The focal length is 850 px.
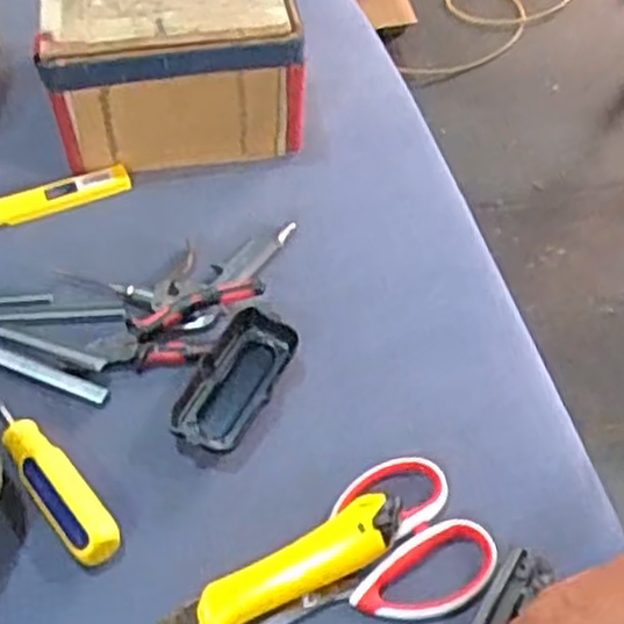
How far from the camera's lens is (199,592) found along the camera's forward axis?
520 mm

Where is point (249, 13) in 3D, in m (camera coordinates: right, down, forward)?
(-0.052, -0.247, 0.695)

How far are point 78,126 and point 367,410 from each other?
0.348 meters

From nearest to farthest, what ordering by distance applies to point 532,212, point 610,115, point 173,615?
point 173,615
point 532,212
point 610,115

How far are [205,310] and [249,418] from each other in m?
0.098

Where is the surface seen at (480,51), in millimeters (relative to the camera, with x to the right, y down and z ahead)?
(429, -663, 2156)

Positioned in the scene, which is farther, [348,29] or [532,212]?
[532,212]

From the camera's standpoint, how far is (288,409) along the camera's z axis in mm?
605

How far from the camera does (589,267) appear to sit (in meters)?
1.700

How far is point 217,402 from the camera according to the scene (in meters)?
0.593

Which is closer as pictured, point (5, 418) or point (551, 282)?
point (5, 418)

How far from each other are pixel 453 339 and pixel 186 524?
0.827 ft

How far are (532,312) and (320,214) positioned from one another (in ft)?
3.273

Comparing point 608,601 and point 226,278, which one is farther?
point 226,278

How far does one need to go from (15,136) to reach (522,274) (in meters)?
1.139

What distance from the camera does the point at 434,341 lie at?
664 mm

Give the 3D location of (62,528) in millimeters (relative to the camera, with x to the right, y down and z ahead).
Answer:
(-153, 132, 523)

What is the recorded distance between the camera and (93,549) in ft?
1.703

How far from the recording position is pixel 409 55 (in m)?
2.097

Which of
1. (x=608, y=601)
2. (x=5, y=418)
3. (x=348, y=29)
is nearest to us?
(x=608, y=601)

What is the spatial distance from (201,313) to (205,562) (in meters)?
0.190

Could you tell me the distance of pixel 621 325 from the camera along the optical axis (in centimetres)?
162.6

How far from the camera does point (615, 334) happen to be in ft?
5.297
